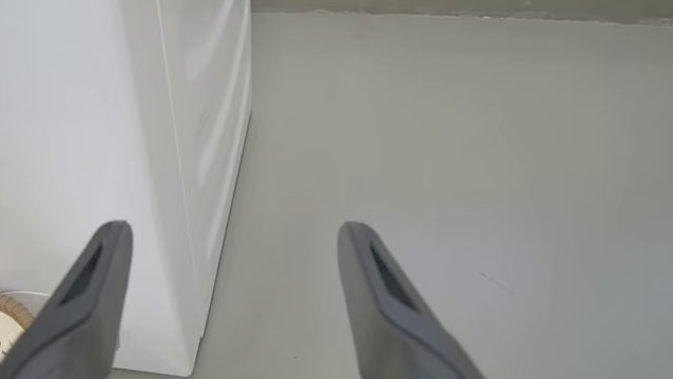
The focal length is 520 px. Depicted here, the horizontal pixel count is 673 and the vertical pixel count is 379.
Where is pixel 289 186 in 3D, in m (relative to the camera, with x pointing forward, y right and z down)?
(0.591, -0.053, -0.003)

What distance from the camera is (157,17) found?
231 millimetres

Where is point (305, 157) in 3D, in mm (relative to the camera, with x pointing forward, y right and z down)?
(626, -37, -37)

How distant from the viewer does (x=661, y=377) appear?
48.0 cm

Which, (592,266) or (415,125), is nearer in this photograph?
(592,266)

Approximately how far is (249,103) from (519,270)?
1.108 ft

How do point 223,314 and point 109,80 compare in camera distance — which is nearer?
point 109,80

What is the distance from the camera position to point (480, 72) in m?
0.780

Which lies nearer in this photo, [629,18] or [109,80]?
[109,80]

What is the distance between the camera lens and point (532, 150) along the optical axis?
0.668 metres

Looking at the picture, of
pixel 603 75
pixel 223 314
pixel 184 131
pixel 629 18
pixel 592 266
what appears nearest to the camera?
pixel 184 131

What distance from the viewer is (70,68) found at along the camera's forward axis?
206 mm

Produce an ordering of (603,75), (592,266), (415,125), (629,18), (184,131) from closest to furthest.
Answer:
(184,131) → (592,266) → (415,125) → (603,75) → (629,18)

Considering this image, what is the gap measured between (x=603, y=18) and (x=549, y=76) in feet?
0.742

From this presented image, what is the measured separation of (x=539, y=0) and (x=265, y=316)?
713mm

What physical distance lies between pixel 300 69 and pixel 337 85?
64 mm

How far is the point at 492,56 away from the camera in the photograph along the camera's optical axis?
2.652 ft

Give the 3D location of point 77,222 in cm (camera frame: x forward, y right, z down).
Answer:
(27.6, -14.6, 2.0)

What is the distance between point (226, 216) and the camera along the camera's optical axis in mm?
518

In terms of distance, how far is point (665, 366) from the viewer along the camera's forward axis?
0.487 metres

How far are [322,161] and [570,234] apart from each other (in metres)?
0.260

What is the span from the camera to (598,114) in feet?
2.389

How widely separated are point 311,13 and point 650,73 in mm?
493
